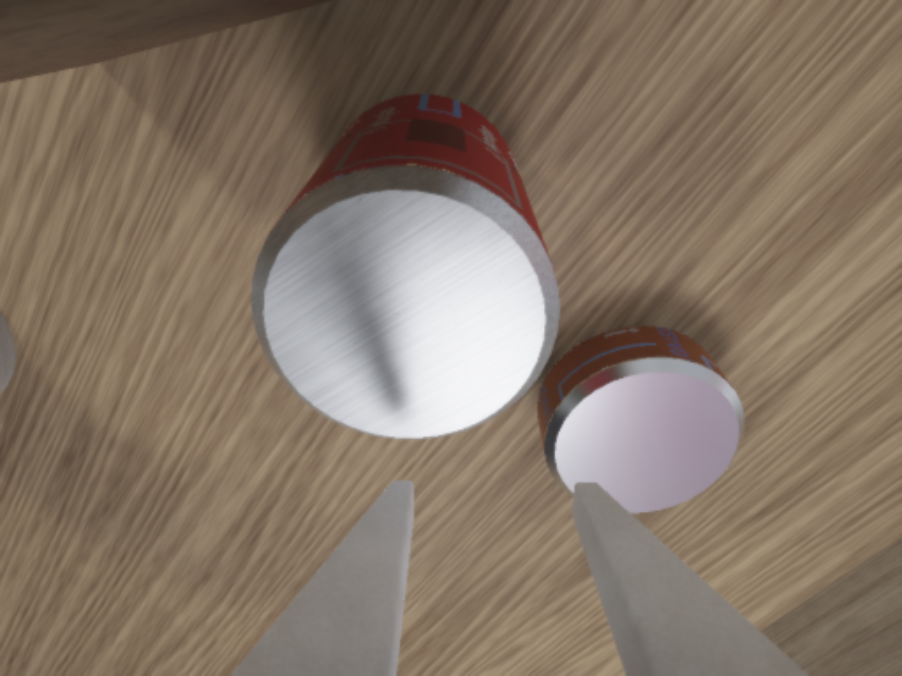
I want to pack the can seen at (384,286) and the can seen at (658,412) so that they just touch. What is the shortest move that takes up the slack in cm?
5.7 centimetres
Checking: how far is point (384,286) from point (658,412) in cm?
15.5 centimetres
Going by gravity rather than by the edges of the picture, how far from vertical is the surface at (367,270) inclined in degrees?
90 deg
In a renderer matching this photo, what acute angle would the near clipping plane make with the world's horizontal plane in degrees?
30 deg
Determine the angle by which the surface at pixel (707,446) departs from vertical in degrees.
90 deg
